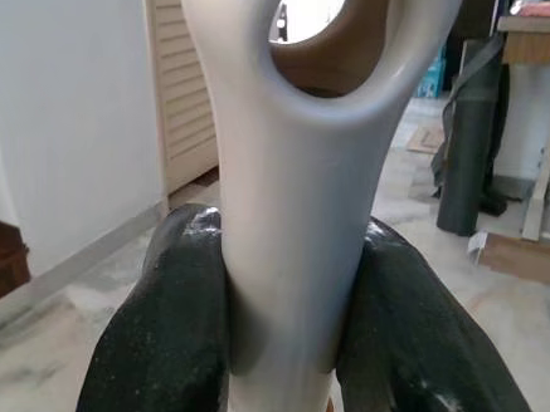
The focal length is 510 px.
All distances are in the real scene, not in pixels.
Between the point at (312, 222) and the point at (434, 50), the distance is 27 millimeters.
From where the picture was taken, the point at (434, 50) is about 67 millimeters away.
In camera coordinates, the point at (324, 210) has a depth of 66 millimeters.
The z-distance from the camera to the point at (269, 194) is 64 millimeters.
